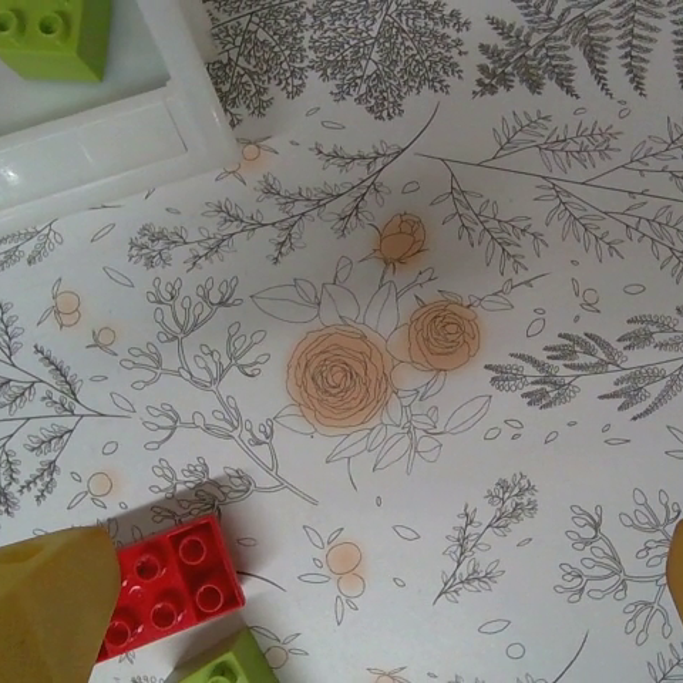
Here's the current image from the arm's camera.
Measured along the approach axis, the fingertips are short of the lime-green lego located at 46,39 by fifteen centimetres.
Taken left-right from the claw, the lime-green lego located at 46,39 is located twelve centimetres left.
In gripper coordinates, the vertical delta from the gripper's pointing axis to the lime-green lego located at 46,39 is nine centimetres up.
